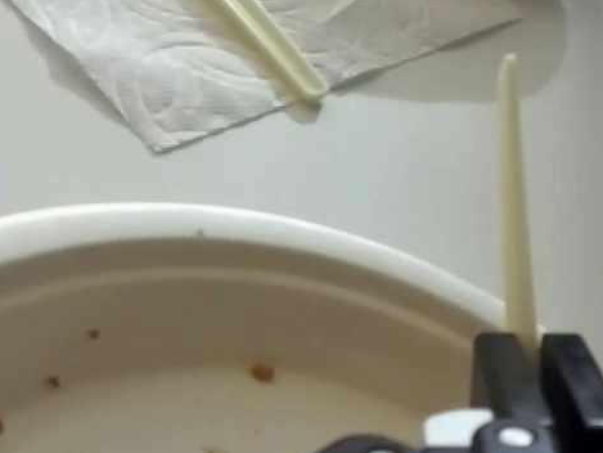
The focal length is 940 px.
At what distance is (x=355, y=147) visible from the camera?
0.265 meters

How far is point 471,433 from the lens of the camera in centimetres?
13.5

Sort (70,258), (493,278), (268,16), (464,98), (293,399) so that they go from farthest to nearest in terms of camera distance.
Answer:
1. (464,98)
2. (268,16)
3. (493,278)
4. (293,399)
5. (70,258)

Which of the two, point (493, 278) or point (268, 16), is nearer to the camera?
point (493, 278)

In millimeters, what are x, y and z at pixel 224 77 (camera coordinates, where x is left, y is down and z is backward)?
(21, -40, -262)

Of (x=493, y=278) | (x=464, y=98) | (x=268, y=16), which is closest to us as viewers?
(x=493, y=278)

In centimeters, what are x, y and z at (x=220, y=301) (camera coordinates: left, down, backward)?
(1.6, 1.5, -18.9)

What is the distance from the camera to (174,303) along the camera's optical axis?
18.5 centimetres

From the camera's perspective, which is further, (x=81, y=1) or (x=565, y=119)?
(x=565, y=119)

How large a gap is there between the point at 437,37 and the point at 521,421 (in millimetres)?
211

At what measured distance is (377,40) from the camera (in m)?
0.305

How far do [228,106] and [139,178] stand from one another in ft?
0.130

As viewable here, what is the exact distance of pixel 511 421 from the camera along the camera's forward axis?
130mm

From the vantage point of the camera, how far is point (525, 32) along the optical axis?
0.349m

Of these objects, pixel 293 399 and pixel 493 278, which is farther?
pixel 493 278

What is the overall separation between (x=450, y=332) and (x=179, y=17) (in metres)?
0.130

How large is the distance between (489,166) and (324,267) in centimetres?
10.9

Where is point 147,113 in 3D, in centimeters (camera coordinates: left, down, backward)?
(3.8, -2.8, -24.1)

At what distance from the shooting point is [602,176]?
0.302 metres

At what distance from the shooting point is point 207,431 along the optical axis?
7.20 inches

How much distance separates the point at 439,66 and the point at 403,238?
88mm

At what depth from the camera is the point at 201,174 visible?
9.25 inches

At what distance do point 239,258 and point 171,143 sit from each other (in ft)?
0.201
